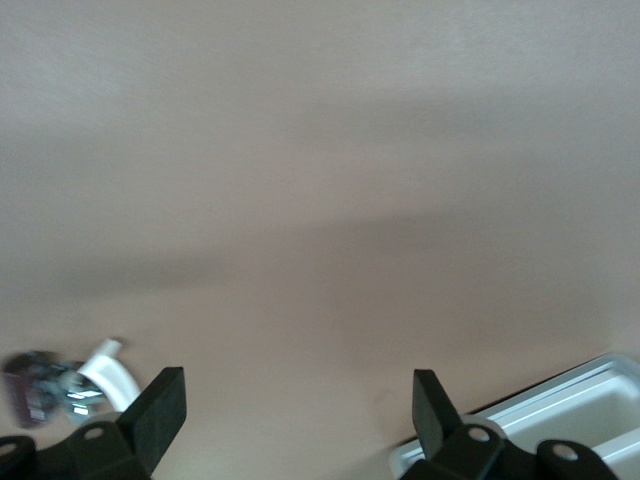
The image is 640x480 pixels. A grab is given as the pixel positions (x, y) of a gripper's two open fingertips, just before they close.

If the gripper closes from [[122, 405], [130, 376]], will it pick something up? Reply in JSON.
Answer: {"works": false, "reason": "slips"}

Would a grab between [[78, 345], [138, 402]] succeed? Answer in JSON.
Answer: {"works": true}

